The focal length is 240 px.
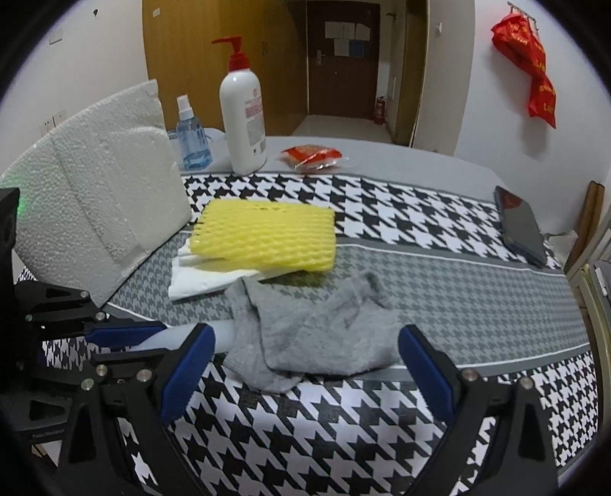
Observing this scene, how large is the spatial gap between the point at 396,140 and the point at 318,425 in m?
2.835

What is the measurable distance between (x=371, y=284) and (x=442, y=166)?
31.0 cm

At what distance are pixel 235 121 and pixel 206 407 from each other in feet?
0.950

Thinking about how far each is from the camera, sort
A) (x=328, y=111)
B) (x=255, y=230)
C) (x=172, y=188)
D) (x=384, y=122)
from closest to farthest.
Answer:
(x=255, y=230), (x=172, y=188), (x=384, y=122), (x=328, y=111)

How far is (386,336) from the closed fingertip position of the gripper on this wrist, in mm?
48

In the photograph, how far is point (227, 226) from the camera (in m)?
0.172

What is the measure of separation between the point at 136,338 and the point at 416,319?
0.193 meters

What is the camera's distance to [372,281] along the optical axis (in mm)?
154

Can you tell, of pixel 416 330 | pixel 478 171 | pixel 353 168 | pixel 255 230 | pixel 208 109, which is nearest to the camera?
pixel 416 330

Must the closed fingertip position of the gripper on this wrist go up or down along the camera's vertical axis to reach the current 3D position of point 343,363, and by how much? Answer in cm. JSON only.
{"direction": "down", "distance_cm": 1.9}

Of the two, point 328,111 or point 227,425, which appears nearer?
point 227,425

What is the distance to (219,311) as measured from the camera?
162 mm

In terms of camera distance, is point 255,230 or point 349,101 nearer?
point 255,230

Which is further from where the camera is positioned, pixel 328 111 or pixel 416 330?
pixel 328 111

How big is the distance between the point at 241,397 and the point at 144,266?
0.528 ft

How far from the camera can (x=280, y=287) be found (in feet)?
0.578

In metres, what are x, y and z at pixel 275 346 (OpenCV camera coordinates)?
(-0.016, 0.046, 0.118)

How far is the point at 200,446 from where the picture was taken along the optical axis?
9.6cm

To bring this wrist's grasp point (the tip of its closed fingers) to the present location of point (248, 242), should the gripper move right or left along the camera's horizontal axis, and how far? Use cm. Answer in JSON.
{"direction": "left", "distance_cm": 4.2}

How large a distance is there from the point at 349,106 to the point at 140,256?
3.720 m

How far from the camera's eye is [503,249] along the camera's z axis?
19.8 centimetres

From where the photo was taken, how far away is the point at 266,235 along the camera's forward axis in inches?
6.59

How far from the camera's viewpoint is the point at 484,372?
118 mm

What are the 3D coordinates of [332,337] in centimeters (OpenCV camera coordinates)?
(1.5, 4.3, 12.4)

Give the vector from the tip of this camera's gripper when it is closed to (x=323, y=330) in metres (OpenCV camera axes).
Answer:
(0.008, 0.002, -0.005)

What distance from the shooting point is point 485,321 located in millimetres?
145

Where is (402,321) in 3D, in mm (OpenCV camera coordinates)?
(69, 44, 153)
